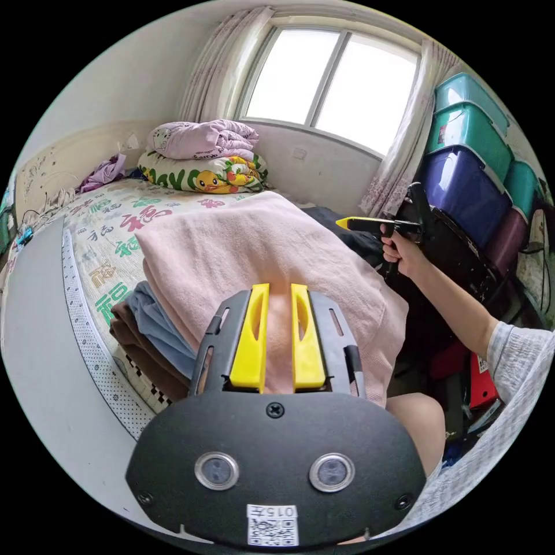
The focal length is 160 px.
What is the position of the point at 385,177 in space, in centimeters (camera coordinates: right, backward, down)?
(75.8, -86.9, -75.4)

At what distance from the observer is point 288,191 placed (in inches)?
55.60

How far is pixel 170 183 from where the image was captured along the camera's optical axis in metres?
0.877

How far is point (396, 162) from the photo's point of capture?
29.96 inches

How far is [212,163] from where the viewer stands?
80.5 cm

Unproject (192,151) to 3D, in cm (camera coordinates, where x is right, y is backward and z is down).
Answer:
(-56.9, -75.9, -86.3)

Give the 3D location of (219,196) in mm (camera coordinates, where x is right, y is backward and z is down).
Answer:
(-387, -917, -553)

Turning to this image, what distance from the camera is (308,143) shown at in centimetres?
110.3

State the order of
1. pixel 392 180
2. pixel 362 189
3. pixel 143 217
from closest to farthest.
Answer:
pixel 143 217 → pixel 392 180 → pixel 362 189

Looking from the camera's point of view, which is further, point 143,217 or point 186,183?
point 186,183

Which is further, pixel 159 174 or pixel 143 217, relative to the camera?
pixel 159 174

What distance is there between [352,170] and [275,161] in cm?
71.8

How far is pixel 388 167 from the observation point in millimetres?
821

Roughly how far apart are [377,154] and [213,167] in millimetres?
1262

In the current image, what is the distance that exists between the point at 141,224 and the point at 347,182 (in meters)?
1.469

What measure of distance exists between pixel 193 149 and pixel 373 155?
1361 mm

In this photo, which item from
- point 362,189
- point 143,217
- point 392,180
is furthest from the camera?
point 362,189

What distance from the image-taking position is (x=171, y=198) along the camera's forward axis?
761 mm

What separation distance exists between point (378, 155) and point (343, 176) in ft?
1.212

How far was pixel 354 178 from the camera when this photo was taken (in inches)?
44.15

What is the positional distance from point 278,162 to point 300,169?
0.233 m

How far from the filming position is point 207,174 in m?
0.829
